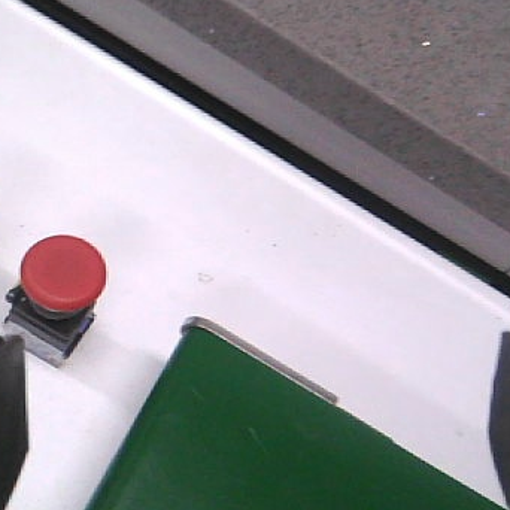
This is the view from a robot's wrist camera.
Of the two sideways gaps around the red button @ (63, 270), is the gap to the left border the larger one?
no
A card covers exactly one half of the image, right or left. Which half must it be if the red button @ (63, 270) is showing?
right
